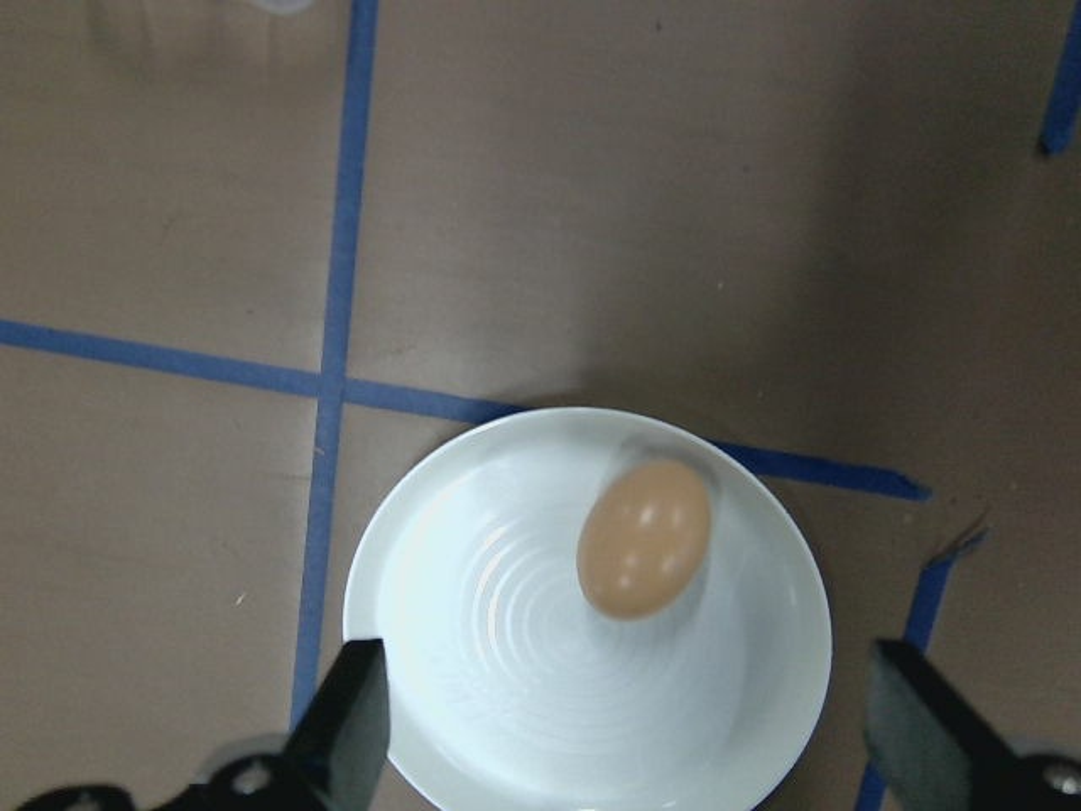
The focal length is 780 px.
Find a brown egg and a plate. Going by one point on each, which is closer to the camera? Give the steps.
Brown egg: pixel (644, 544), depth ≈ 26.3 cm
Plate: pixel (537, 702), depth ≈ 31.5 cm
Depths: 26.3 < 31.5
Closer: brown egg
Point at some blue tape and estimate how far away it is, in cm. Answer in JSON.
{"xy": [331, 381], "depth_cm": 30.1}
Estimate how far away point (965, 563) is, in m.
0.289
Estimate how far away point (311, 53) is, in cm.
27.6
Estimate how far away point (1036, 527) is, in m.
0.284
